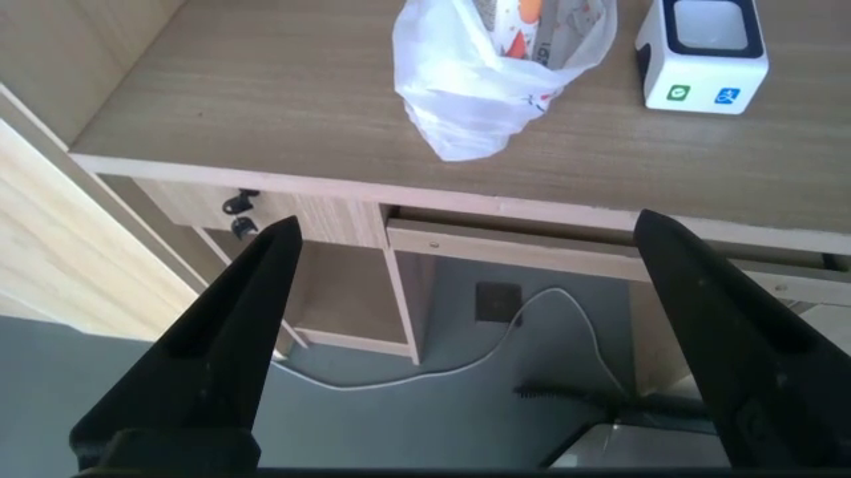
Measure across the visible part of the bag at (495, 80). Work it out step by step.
Actual size ≈ 15.7 cm
Edges: (394, 80), (573, 80)
Size in pixels = 573 - 394 = 179 px
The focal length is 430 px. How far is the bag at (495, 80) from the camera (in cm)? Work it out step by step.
Distance from the camera = focal length * actual size / size in pixels = 430 * 15.7 / 179 = 37.7 cm
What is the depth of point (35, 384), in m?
1.043
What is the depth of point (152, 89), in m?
0.494
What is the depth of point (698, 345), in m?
0.097
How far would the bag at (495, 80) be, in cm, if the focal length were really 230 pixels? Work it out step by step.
Distance from the camera = focal length * actual size / size in pixels = 230 * 15.7 / 179 = 20.2 cm
